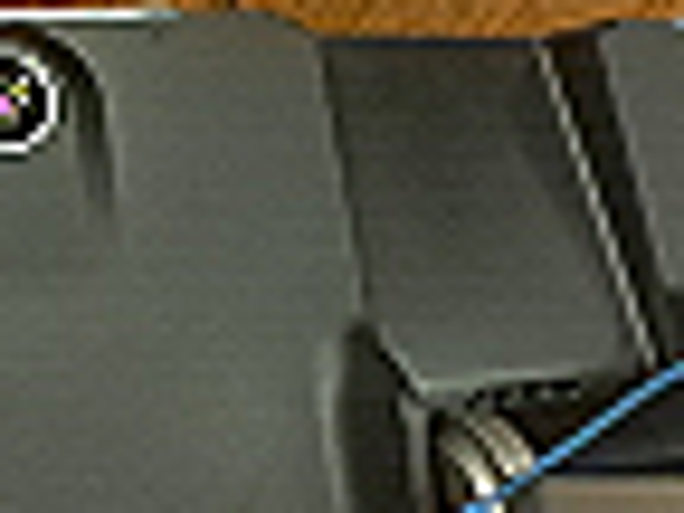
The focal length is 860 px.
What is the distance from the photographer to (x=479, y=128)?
0.553 meters

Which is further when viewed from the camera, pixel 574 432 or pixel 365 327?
pixel 365 327

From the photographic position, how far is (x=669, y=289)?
0.519 metres

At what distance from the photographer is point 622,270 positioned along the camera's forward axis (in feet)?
1.779

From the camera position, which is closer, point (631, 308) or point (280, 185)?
point (280, 185)

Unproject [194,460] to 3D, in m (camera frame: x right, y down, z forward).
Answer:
(-0.068, 0.095, 0.396)

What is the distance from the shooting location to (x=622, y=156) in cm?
54.4

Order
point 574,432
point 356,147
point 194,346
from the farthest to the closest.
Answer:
1. point 356,147
2. point 194,346
3. point 574,432

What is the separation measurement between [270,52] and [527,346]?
0.224 metres

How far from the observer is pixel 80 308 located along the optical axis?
409 mm

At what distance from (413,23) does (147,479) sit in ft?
1.919

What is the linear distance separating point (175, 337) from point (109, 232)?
2.40 inches

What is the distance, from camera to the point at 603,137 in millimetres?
556

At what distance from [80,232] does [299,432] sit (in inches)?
5.63

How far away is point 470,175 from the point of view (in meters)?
0.539

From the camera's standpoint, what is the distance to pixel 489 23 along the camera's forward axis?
2.889 ft

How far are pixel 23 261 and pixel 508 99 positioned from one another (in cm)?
31.9

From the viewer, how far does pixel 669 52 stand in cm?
57.4

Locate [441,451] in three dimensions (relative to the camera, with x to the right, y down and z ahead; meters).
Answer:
(0.044, 0.086, 0.373)

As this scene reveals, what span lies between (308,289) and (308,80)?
4.69 inches

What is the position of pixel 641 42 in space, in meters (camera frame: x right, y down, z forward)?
(0.195, -0.138, 0.569)

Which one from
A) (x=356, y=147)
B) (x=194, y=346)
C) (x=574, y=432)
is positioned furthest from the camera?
(x=356, y=147)

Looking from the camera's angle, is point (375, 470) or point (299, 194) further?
point (299, 194)
